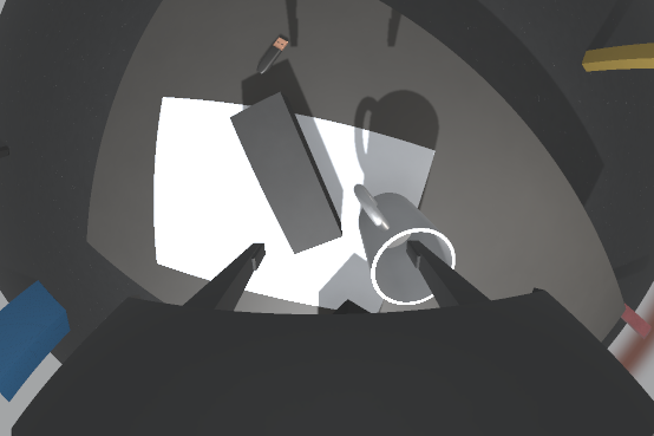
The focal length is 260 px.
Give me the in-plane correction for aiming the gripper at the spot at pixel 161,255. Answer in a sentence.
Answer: Lining the jaws up with the spot at pixel 161,255 requires a translation of 262 mm left and 89 mm down.
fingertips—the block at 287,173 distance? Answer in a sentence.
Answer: From the fingertips, the distance to the block at 287,173 comes to 124 mm.
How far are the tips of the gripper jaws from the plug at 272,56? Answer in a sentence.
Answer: The gap between the jaw tips and the plug at 272,56 is about 224 mm.
